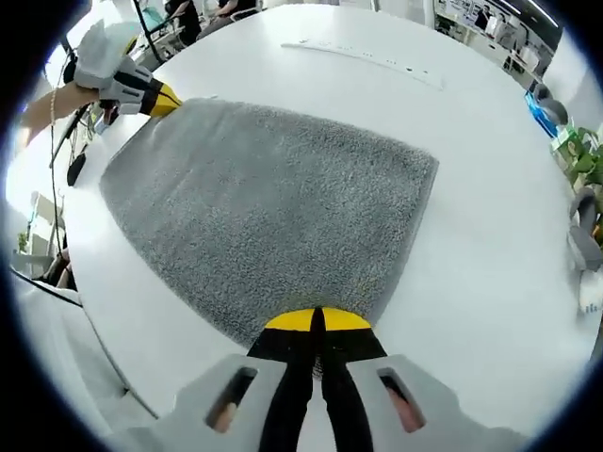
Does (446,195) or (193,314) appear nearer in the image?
(193,314)

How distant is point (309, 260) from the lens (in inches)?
4.73

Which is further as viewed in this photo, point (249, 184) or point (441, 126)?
point (441, 126)

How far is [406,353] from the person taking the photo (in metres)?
0.108

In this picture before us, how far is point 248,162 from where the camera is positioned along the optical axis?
0.147 m

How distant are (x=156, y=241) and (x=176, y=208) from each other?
0.114ft

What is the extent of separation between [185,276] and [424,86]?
1.168 ft

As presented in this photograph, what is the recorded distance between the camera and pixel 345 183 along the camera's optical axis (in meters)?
0.135

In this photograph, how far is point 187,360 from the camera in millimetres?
109

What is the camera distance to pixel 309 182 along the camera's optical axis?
0.137 m

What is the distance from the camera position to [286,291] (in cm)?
11.5

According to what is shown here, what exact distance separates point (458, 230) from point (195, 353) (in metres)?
0.238

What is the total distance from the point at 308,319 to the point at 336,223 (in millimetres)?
61

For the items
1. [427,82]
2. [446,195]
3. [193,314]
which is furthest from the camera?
[427,82]

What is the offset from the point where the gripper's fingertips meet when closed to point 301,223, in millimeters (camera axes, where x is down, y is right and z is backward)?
(-53, -18, 0)

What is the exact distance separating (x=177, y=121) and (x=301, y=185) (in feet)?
0.619

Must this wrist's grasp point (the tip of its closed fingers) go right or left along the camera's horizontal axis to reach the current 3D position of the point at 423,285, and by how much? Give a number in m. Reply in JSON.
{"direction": "right", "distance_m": 0.070}

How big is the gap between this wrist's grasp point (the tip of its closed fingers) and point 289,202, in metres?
0.072

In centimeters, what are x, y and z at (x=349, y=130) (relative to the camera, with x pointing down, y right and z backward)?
(-7.2, 3.0, -14.7)

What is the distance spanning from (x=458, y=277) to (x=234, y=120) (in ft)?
0.805

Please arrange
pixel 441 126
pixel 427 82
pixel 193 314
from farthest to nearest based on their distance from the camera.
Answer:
1. pixel 427 82
2. pixel 441 126
3. pixel 193 314

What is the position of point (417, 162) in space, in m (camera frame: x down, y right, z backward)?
(-0.047, 0.086, -0.142)

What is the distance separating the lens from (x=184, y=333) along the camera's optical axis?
0.383 feet

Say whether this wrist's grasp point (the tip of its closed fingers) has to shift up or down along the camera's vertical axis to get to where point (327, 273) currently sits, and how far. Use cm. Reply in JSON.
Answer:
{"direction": "up", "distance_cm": 2.3}

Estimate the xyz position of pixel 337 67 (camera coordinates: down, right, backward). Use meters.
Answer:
(-0.216, 0.036, -0.219)

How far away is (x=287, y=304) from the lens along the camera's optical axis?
4.43 inches

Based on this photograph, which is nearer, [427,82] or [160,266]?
[160,266]
